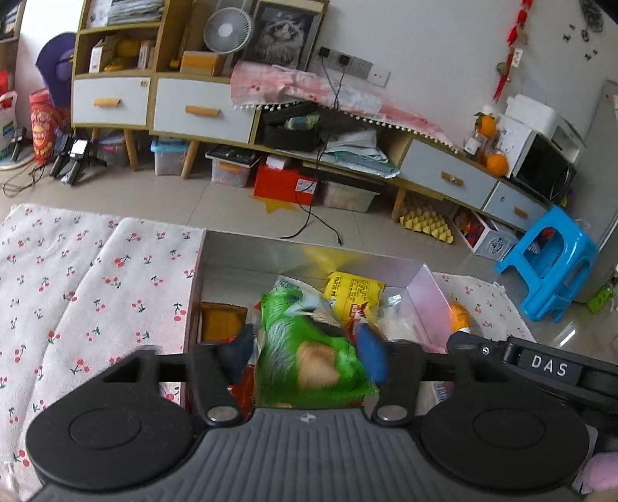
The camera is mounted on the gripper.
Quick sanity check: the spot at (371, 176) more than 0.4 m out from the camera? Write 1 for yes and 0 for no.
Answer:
1
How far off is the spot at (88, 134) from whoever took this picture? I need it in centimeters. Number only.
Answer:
81.9
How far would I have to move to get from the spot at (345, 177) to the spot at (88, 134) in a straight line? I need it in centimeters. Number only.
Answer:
105.9
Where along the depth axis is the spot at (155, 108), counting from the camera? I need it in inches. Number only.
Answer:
30.8
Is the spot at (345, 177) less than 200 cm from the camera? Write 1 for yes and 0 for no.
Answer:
1
